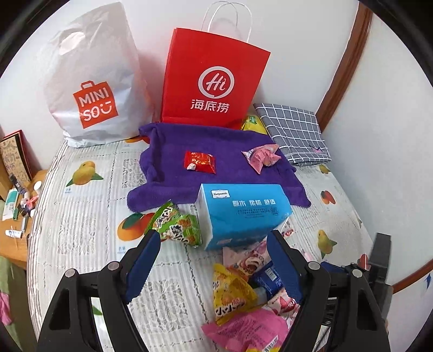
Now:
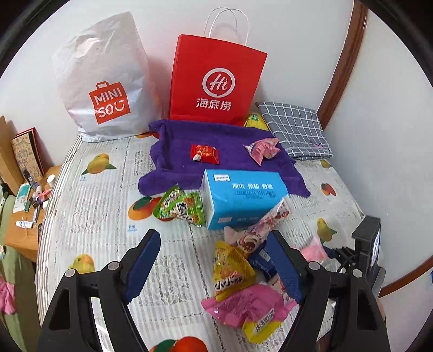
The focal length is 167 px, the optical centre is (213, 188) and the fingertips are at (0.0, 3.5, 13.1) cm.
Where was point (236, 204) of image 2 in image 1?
[236, 223]
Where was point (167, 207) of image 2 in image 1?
[160, 229]
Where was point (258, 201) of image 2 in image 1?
[260, 219]
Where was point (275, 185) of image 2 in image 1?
[278, 201]
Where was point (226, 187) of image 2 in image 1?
[225, 204]
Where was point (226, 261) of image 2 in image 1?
[228, 289]
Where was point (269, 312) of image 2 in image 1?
[273, 339]
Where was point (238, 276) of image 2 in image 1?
[240, 303]
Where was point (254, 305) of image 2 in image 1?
[258, 334]
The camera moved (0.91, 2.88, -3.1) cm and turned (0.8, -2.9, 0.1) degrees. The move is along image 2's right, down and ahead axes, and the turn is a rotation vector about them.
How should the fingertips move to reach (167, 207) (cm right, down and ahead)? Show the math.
Same point in image 1: (160, 229)
Lens distortion: small
Corrected for the turn = (160, 229) rotated by (-0.8, 2.9, -0.1) degrees = (169, 231)
Shift in y = 231 - 207 = 24 px
Pixels from centre = 231 - 188 = 43 px
Depth = (focal length × move down - pixels from centre × move ahead) / shift = (167 × 2.88 - 43 × (-3.1)) / 24 = (480.96 - (-133.3)) / 24 = 614.26 / 24 = 25.6 cm
Right of the camera ≈ -7.2 cm
Down from the camera ≈ 3.1 cm
From the fingertips = (right, down, depth) - fingertips = (-7.2, 3.1, 25.6) - (0.0, 3.5, 13.1) = (-7.2, -0.4, 12.5) cm
If I closed now, would that point be between the fingertips? no
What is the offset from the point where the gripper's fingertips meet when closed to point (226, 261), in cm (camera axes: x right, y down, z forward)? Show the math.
Same point in image 1: (228, 289)
Lens distortion: too large to triangulate
Depth ≈ 20.2 cm
Right of the camera ≈ 1.6 cm
Down from the camera ≈ 9.6 cm
From the fingertips = (right, down, depth) - fingertips = (1.6, 9.6, 20.2) - (0.0, 3.5, 13.1) = (1.6, 6.1, 7.1) cm
If I closed now, would that point be between the fingertips? no
